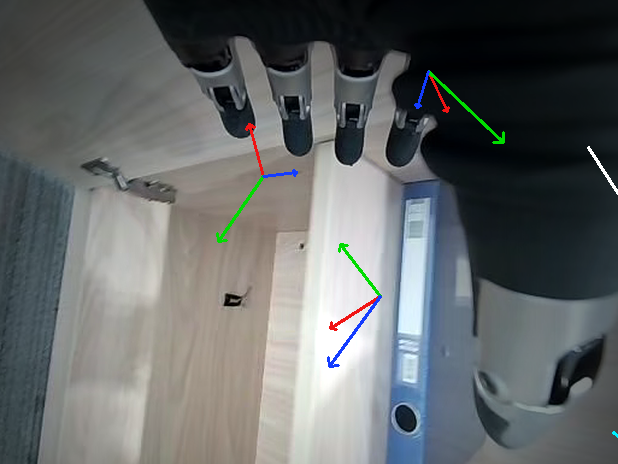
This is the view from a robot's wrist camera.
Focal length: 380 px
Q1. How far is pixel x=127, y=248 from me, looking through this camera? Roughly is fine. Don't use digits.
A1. Fifty-three centimetres.

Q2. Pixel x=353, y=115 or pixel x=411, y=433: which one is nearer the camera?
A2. Pixel x=353, y=115.

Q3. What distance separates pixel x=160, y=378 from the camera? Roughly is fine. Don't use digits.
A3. Fifty-five centimetres.

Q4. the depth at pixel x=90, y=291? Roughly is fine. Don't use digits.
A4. Forty-nine centimetres.

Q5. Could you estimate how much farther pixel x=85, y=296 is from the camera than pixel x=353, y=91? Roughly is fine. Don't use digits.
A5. Thirty-five centimetres.

